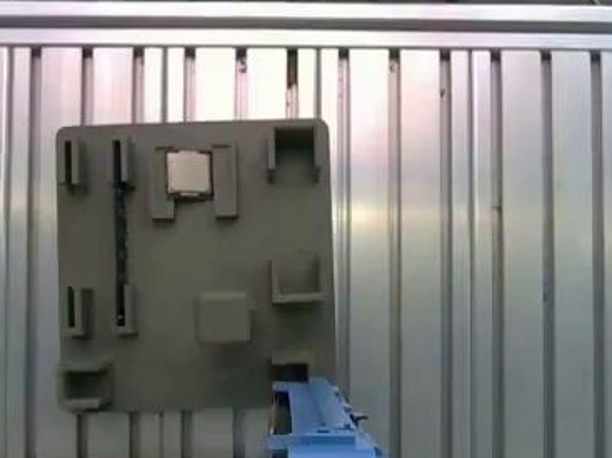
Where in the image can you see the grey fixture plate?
(194, 322)

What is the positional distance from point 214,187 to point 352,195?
10.7 cm

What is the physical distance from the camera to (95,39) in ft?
1.72

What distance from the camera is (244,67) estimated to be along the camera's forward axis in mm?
534

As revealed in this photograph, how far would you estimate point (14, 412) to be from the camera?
484 mm

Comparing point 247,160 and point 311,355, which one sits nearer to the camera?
point 311,355

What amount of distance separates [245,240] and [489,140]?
206 mm

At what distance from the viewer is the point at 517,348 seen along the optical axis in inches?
20.19

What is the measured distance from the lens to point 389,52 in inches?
21.13

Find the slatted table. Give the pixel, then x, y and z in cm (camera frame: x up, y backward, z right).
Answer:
[584, 303], at (-5.9, -52.0, 21.7)

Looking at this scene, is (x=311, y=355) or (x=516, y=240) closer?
(x=311, y=355)

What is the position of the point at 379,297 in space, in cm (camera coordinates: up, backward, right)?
(-5.3, -51.2, 5.6)

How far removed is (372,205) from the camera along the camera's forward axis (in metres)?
0.52

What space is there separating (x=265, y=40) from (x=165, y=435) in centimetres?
31.6

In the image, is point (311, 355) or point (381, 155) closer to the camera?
point (311, 355)

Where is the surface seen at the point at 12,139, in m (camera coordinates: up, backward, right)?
(0.070, -0.512, -0.228)

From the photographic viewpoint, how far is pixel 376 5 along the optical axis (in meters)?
0.54

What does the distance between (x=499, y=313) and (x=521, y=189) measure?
0.326 feet

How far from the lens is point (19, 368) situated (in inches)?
19.25
